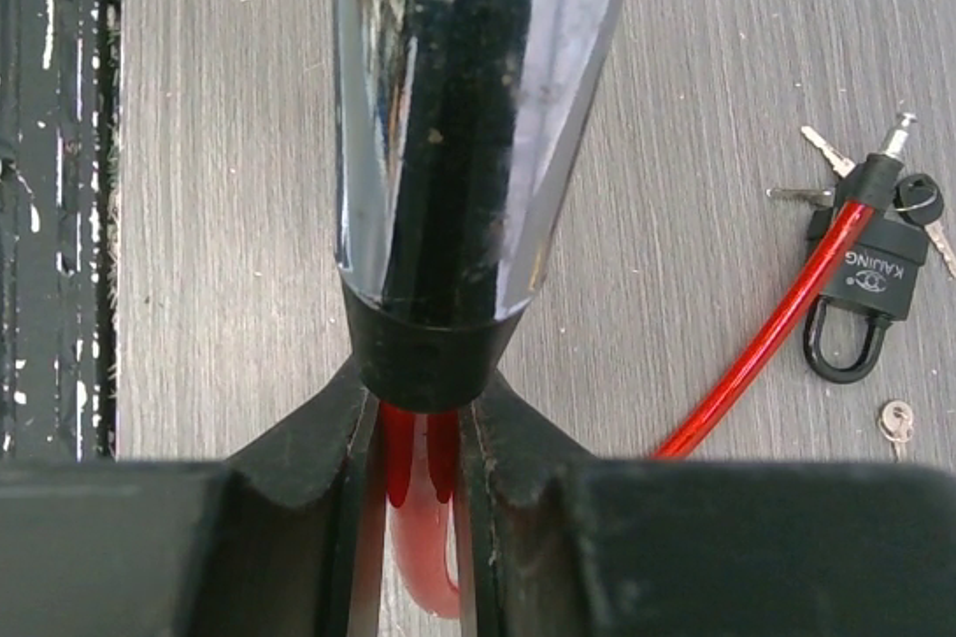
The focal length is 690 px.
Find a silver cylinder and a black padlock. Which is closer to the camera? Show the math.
Silver cylinder: at (472, 23), depth ≈ 5.4 cm
Black padlock: at (870, 285), depth ≈ 35.2 cm
Depths: 5.4 < 35.2
Closer: silver cylinder
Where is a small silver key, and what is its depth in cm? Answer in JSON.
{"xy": [893, 418], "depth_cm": 36.8}
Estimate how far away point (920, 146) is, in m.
0.393
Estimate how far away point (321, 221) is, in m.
0.358
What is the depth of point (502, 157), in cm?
6.4
